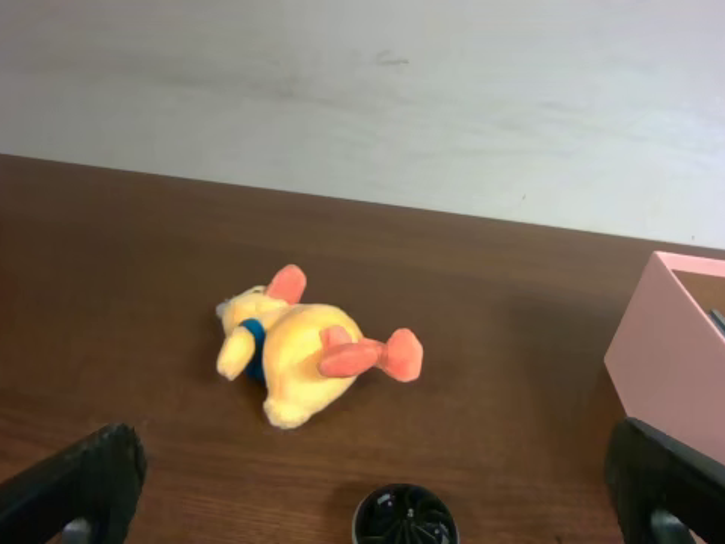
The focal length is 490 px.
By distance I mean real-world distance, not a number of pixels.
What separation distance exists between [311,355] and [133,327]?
172 mm

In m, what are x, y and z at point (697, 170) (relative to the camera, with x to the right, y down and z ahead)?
(0.396, -0.121, 0.564)

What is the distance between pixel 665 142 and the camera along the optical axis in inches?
21.77

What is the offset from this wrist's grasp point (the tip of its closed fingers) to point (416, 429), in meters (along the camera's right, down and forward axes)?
(0.033, 0.069, 0.224)

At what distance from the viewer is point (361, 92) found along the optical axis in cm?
56.9

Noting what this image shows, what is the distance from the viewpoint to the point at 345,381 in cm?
30.3

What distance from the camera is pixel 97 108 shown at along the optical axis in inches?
24.31

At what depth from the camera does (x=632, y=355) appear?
35.1cm

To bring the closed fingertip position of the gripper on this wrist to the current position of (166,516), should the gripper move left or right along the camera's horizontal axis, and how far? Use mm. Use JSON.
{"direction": "left", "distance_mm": 104}

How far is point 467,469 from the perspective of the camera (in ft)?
0.972

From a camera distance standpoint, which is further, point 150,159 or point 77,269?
point 150,159

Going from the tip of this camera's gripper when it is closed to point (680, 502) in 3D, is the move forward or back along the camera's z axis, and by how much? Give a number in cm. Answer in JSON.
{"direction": "back", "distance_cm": 2.3}

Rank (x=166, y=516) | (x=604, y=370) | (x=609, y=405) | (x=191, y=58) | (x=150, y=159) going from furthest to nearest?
(x=150, y=159), (x=191, y=58), (x=604, y=370), (x=609, y=405), (x=166, y=516)

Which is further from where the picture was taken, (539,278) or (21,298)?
(539,278)

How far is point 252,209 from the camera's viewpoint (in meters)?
0.585

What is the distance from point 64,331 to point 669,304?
1.412 ft

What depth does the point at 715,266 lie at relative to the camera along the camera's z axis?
1.122ft

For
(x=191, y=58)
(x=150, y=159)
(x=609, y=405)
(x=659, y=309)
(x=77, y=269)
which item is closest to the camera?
(x=659, y=309)

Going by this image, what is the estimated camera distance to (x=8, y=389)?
322 millimetres

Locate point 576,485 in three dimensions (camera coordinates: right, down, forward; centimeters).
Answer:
(13.0, 13.0, 29.2)

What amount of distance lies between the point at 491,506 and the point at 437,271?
260mm

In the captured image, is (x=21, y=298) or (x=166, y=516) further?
(x=21, y=298)

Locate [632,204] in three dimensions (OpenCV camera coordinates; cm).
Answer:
(33.4, -8.3, 59.5)

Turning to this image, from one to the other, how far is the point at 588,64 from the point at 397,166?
239 millimetres

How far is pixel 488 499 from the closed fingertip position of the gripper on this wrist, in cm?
22.0

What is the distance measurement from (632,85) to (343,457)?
0.499 m

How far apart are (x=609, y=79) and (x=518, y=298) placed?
274 mm
